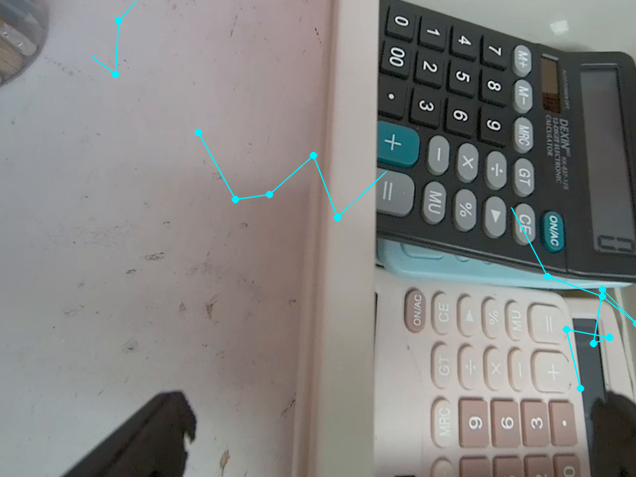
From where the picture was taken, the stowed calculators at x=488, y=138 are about 18.8 centimeters away.
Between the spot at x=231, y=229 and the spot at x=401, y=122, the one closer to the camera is the spot at x=401, y=122.
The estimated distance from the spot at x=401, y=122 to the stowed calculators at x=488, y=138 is 4.2 centimeters.
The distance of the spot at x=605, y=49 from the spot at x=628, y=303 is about 14.8 centimeters.
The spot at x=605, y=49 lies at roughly 22.7 centimeters from the camera.
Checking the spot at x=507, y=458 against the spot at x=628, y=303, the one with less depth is the spot at x=507, y=458.
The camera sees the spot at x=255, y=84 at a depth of 25.6 centimeters.
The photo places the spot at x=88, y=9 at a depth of 24.3 centimeters.
